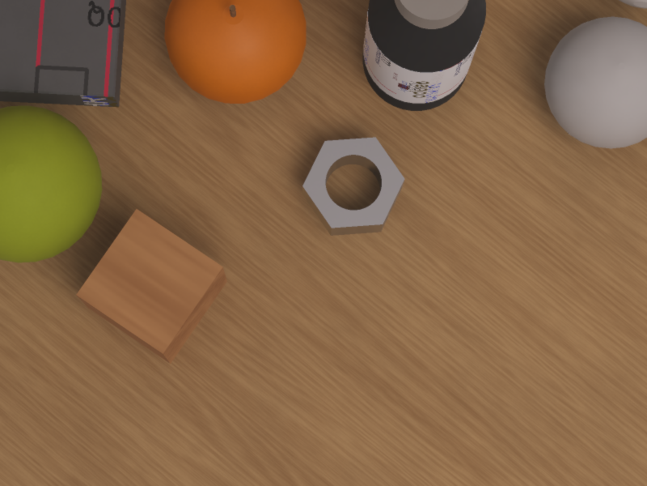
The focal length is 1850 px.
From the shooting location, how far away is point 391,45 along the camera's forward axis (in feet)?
2.45

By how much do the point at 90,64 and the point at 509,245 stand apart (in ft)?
0.66

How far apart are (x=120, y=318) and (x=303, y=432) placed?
0.323ft

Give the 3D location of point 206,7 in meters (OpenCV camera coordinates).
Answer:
(-0.049, -0.099, 0.778)

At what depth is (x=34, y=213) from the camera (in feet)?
2.49

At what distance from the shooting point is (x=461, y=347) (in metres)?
0.81

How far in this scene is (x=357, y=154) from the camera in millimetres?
804

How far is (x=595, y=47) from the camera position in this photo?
77.9 centimetres

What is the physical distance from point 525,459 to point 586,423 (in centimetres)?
3.1

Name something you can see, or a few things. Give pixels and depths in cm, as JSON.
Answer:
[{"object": "nut", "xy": [365, 158], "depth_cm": 80.5}]

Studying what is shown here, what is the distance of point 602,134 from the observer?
30.97 inches

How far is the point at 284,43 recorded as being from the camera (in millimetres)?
784

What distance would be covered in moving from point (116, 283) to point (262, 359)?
7.9 centimetres

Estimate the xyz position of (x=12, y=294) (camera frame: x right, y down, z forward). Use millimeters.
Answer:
(-137, 23, 813)

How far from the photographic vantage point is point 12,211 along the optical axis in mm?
756

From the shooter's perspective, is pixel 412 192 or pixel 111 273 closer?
pixel 111 273
